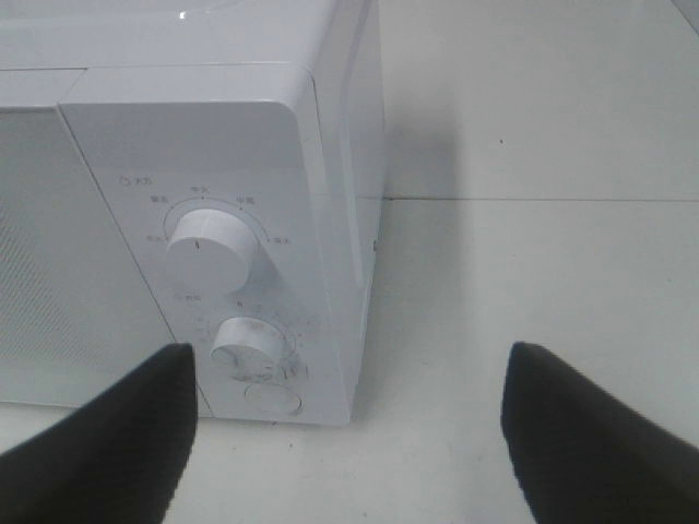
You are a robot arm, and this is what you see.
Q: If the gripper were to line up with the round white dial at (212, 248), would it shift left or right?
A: left
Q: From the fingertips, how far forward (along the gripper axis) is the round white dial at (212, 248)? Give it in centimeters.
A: 11.4 centimeters
